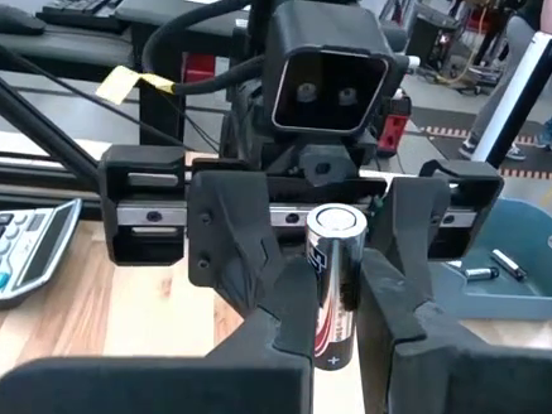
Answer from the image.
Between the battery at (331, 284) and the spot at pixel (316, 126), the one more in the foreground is the battery at (331, 284).
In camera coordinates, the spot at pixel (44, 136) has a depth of 398 mm.
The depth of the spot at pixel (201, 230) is 165 mm.
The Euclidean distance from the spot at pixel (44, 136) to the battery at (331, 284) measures 395 mm.
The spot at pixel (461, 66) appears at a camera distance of 4358 mm.
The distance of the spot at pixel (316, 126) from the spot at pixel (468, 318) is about 363 mm.
